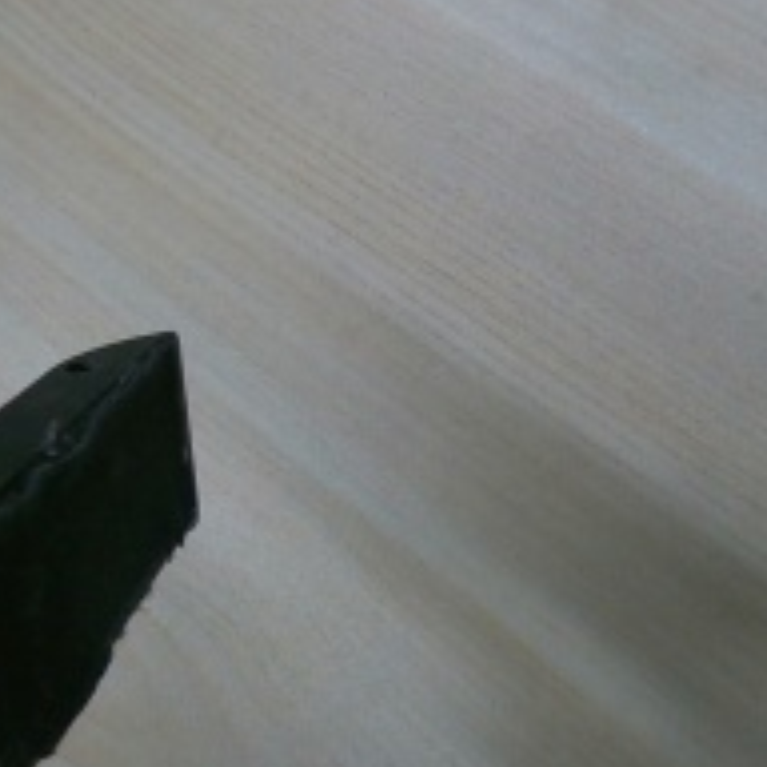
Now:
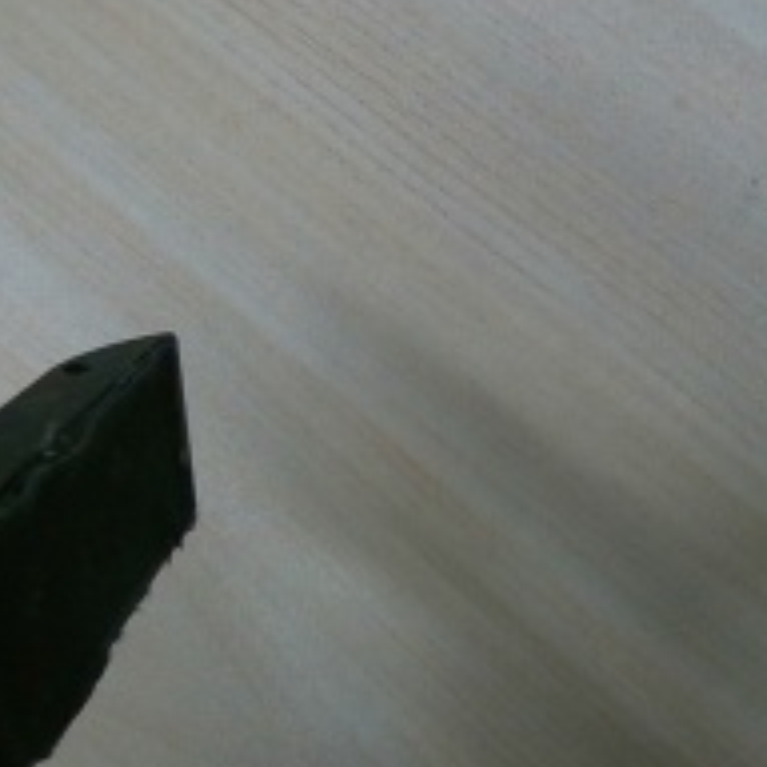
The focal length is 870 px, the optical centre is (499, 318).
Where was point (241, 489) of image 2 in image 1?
[365, 679]
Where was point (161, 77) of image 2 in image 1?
[281, 296]
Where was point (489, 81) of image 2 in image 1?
[575, 286]
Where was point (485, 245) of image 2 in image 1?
[581, 437]
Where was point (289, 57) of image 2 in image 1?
[394, 273]
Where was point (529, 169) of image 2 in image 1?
[617, 365]
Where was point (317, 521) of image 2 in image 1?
[437, 709]
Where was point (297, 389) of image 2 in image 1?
[414, 581]
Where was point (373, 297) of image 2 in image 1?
[480, 490]
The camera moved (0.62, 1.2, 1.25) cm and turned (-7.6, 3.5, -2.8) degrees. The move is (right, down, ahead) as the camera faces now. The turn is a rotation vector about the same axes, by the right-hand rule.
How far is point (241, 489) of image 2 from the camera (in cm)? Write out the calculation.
Same point in image 1: (365, 679)
Lens distortion: small
Corrected for the turn = (365, 679) rotated by (7.6, -3.5, 2.8) degrees = (303, 546)
Shift in x = 303 - 241 = 62 px
Pixels from centre = 303 - 499 = -196 px
Depth = (focal length * move right - pixels from centre * move ahead) / shift = (870 * 0.62 - (-196) * 1.25) / 62 = (539.4 - (-245)) / 62 = 784.4 / 62 = 12.7 cm
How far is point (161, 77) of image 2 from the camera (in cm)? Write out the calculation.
Same point in image 1: (281, 296)
Lens distortion: small
Corrected for the turn = (281, 296) rotated by (7.6, -3.5, 2.8) degrees = (224, 166)
Shift in y = 166 - 77 = 89 px
Pixels from centre = 166 - 318 = -152 px
Depth = (focal length * move down - pixels from centre * move ahead) / shift = (870 * 1.2 - (-152) * 1.25) / 89 = (1044 - (-190)) / 89 = 1234 / 89 = 13.9 cm
